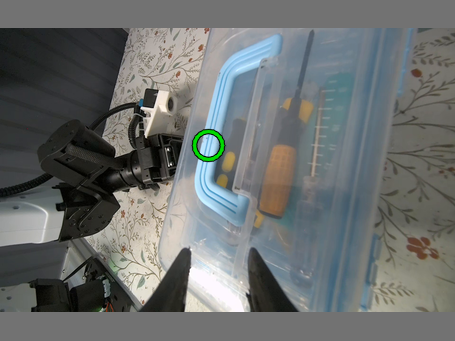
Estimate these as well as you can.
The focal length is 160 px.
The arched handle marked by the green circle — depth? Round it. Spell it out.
Five inches
